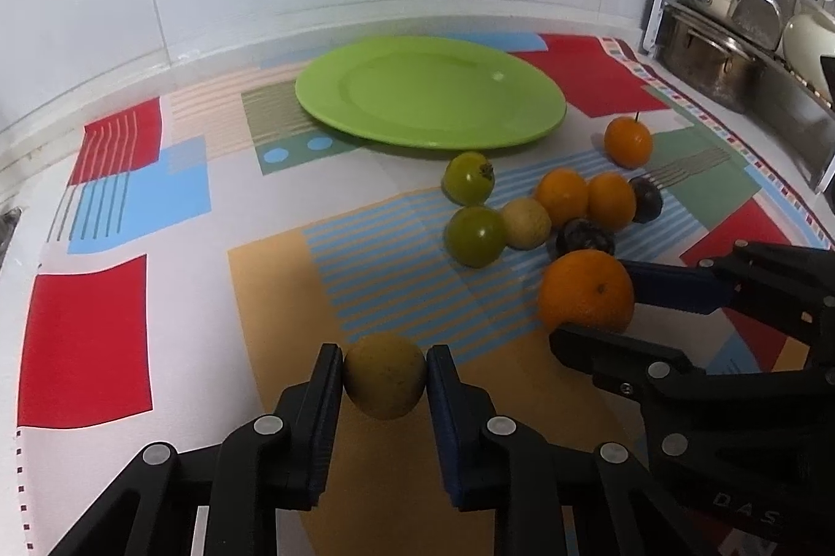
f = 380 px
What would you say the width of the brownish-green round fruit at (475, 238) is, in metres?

0.029

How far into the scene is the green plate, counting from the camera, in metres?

0.290

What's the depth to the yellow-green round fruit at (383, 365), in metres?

0.111

